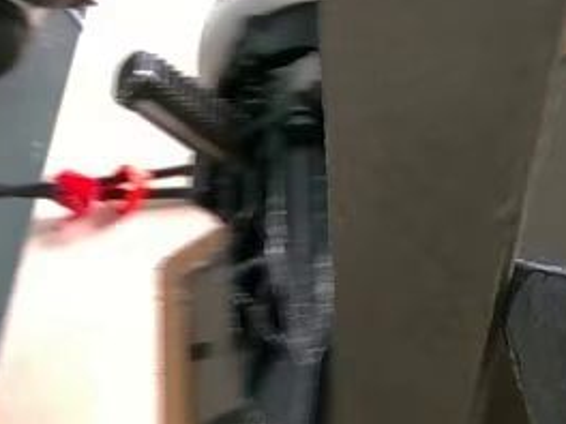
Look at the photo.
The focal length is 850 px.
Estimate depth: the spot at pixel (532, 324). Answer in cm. 9.7 cm
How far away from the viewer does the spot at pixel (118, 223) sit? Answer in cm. 38.3 cm
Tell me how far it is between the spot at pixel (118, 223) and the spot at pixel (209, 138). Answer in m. 0.195 m
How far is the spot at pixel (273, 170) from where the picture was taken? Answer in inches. 7.5 in
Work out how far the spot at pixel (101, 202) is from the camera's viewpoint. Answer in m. 0.396 m
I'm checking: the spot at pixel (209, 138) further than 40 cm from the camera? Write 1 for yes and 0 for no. 0
